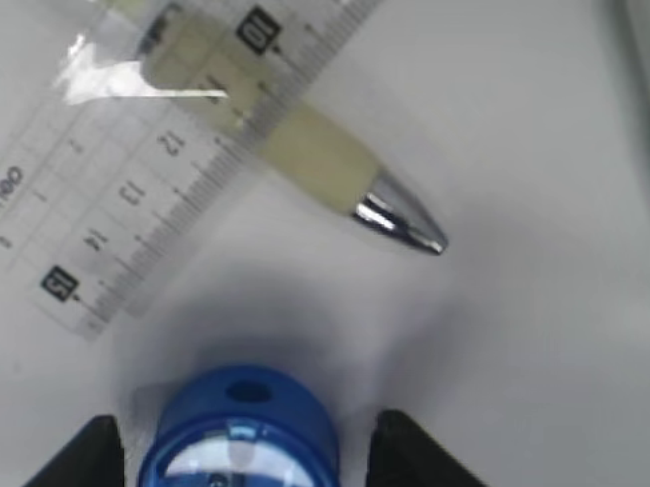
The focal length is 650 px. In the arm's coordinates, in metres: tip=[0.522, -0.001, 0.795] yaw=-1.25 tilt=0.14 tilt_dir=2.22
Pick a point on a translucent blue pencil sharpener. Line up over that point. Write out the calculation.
Translucent blue pencil sharpener: pixel (240, 484)
Going straight down, the gripper lands at: (240, 432)
Gap right in the image ≈ 0.001 m
Gap up in the image ≈ -0.003 m
Image right, in the arm's axes = (cos(yaw), sin(yaw)) = (cos(-1.25), sin(-1.25)) = (0.315, -0.949)
Image up, in the arm's axes = (-sin(yaw), cos(yaw)) = (0.949, 0.315)
Move = gap right · image right + gap up · image up = 0.001 · (0.315, -0.949) + (-0.003) · (0.949, 0.315) = (-0.003, -0.002) m
Target = tip + move = (0.522, -0.001) + (-0.003, -0.002) = (0.519, -0.003) m
Length of the move = √((-0.003)² + (-0.002)²) = 0.004 m
Lined up to begin with (within 0.02 m)? 0.004 < 0.02, so yes
